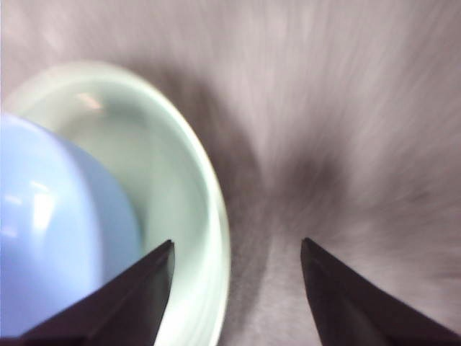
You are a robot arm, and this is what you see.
> How deep is the bowl at (x=70, y=236) relative to the fingertips, in the gripper's pointing direction?
4.2 cm
> How deep is the green plate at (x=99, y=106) relative to the fingertips, in the gripper's pointing direction?
10.3 cm
> What's the left-right separation from the fingertips to the bowl at (x=70, y=236)?
left 8.7 cm
> Lining up with the green plate — what's the left/right and up/down move for the gripper?
left 8.7 cm and up 3.6 cm
